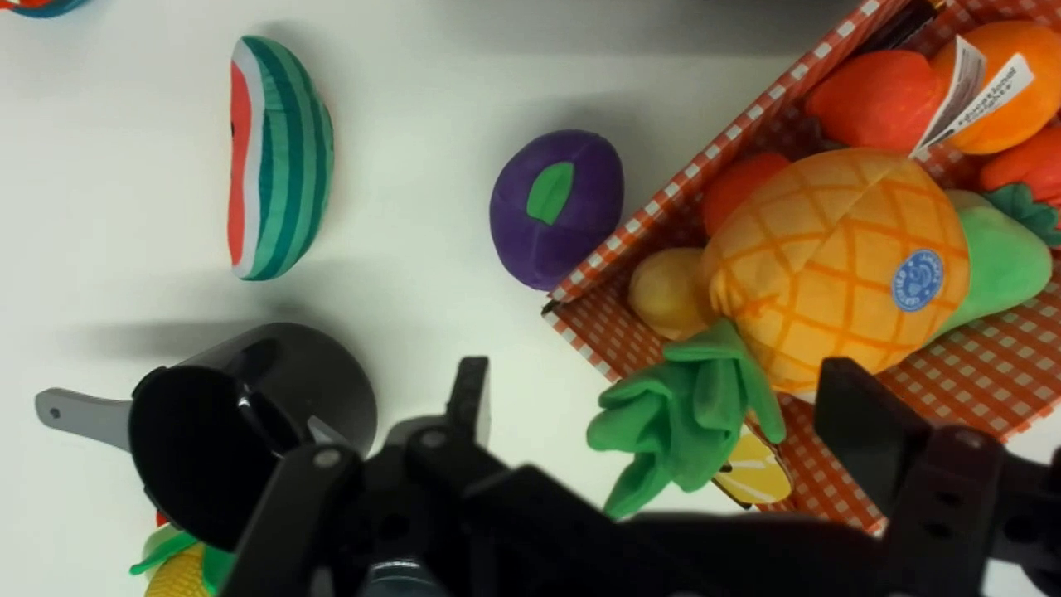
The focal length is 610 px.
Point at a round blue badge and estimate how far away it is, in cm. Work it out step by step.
Position in the image: (917, 280)
Opposite edges: (895, 303), (940, 258)
Size in pixels = √((940 − 895)² + (303 − 258)²) = 64 px
Actual size ≈ 2.3 cm
Depth = focal length × actual size / size in pixels = 610 × 2.3 / 64 = 21.9 cm
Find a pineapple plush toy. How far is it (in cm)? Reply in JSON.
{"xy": [837, 274], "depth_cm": 21.0}
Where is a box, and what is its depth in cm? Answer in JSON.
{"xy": [995, 357], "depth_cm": 27.2}
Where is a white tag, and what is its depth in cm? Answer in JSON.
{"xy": [995, 99], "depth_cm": 21.2}
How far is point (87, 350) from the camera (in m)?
0.41
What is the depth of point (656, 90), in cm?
32.7
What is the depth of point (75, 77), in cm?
36.0
